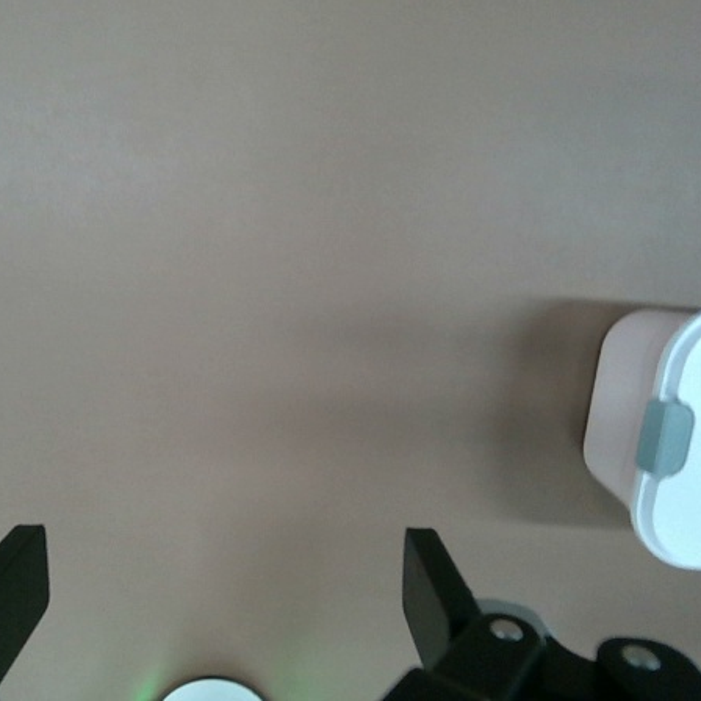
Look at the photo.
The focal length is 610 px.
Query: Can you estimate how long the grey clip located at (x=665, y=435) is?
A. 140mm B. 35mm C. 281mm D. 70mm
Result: D
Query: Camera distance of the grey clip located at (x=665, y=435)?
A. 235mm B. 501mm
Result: B
